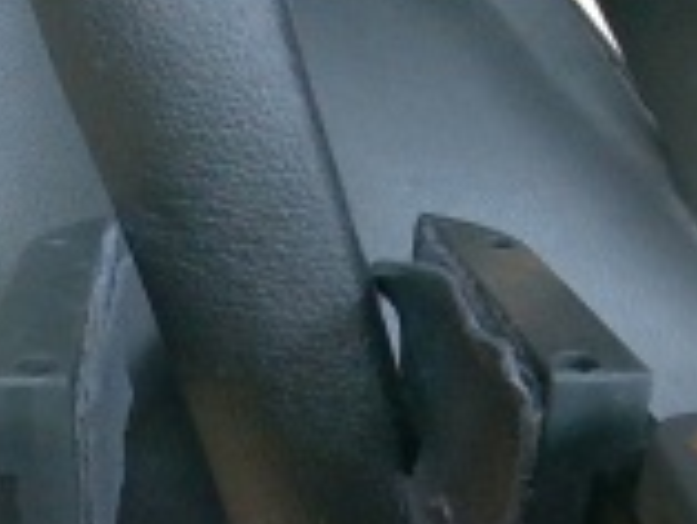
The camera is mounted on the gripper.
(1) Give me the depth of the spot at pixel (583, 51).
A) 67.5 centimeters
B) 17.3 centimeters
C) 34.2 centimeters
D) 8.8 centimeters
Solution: B
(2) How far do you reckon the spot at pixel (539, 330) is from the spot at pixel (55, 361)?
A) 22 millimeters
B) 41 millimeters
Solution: B
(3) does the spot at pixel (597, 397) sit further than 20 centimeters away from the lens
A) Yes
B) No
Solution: B
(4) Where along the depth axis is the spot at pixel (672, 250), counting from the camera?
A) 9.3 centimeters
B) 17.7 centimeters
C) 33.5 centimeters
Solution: B
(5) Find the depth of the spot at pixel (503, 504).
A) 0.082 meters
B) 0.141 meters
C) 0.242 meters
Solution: A
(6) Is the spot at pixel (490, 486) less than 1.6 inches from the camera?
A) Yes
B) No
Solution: B
